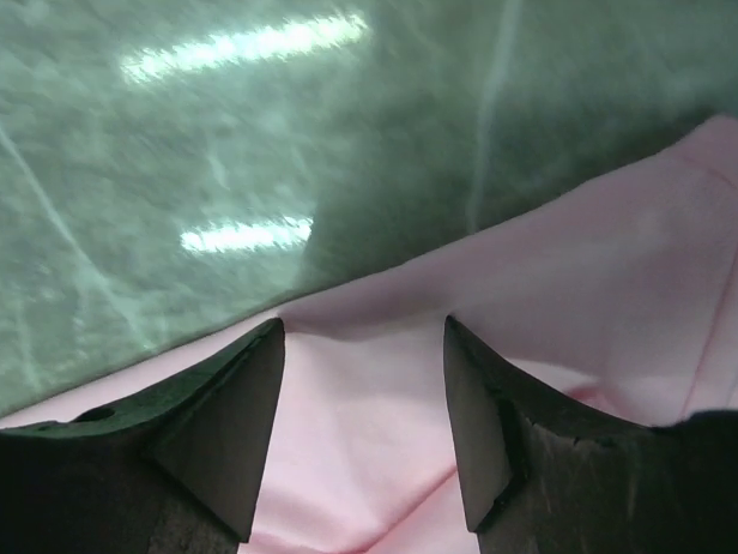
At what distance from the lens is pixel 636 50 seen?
10.4 cm

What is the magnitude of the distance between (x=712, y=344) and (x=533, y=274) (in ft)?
0.180

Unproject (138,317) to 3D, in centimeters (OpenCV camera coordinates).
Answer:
(-8.4, 1.5, 17.3)

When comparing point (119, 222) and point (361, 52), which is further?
point (119, 222)

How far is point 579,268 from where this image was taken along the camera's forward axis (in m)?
0.128

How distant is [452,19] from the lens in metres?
0.108

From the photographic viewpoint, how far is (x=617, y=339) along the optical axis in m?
0.135

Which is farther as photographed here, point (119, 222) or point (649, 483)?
point (119, 222)

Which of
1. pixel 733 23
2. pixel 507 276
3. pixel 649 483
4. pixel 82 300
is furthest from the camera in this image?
pixel 82 300

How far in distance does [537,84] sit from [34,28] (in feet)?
0.436

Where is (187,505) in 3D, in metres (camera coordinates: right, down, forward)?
(-0.029, 0.037, 0.076)

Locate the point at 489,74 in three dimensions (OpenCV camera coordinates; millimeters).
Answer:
(29, -49, 112)

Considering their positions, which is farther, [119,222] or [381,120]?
[119,222]

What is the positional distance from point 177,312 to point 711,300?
0.167 meters

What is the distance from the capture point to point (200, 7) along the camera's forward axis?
116 millimetres

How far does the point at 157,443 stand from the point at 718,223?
0.438ft

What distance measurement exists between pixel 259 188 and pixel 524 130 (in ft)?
0.246

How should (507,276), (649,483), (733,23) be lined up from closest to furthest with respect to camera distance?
(649,483) → (733,23) → (507,276)

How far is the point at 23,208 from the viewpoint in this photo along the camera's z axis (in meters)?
0.157

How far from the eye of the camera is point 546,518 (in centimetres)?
6.1

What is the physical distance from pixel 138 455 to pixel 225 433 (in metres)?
0.034

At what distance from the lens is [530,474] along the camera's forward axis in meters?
0.063

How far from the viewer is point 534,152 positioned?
0.119m
